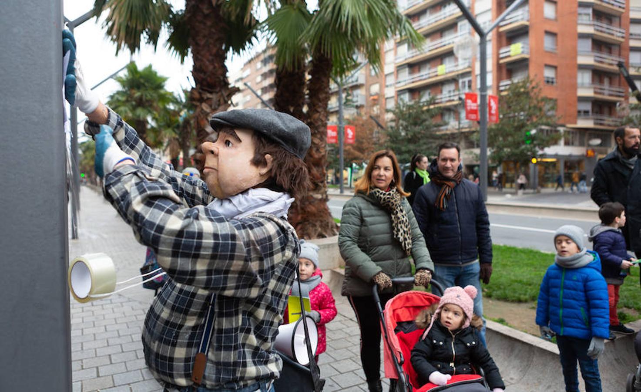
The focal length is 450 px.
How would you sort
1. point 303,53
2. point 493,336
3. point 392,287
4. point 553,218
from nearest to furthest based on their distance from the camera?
point 392,287, point 493,336, point 303,53, point 553,218

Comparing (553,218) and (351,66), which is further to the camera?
(553,218)

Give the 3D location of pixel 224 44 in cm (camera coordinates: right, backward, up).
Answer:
(-164, -764, 259)

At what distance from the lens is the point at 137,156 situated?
174 cm

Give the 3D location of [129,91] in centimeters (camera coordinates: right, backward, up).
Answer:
(-818, -1911, 447)

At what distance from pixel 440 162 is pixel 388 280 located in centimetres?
125

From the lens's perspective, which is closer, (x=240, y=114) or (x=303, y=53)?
(x=240, y=114)

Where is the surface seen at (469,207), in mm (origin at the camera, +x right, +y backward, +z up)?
(1279, -3846, -99)

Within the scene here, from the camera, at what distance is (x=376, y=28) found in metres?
6.60

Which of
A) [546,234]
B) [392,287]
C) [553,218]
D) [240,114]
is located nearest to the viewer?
[240,114]

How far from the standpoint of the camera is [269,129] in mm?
1432

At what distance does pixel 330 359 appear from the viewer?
4.21 m

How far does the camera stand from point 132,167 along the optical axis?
1.09 m

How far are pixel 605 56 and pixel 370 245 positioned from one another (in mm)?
48448

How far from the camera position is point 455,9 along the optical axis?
43781mm

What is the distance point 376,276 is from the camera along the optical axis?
10.6ft

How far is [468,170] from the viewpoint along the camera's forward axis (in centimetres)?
4622

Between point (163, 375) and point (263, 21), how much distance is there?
6.38 meters

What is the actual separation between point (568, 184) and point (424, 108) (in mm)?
16388

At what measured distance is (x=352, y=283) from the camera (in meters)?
3.48

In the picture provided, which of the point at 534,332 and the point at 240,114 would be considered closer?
the point at 240,114

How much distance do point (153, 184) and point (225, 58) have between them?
605 cm

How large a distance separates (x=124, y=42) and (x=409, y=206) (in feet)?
18.8
